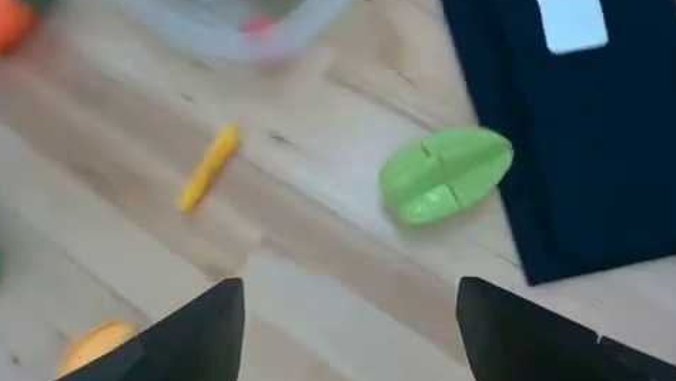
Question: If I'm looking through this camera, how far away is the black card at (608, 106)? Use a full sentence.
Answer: The black card at (608, 106) has a depth from the camera of 288 millimetres.

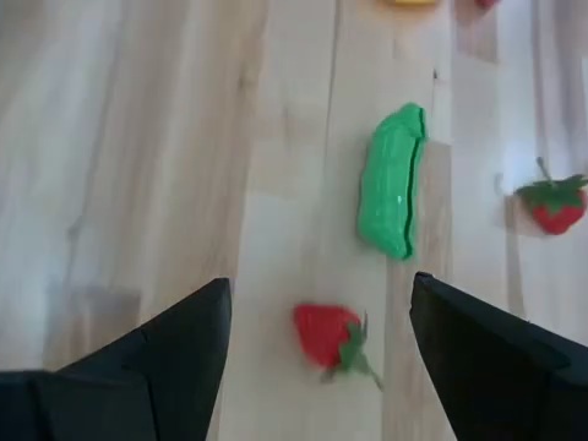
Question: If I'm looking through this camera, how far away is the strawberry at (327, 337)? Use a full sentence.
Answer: The strawberry at (327, 337) has a depth from the camera of 186 millimetres.

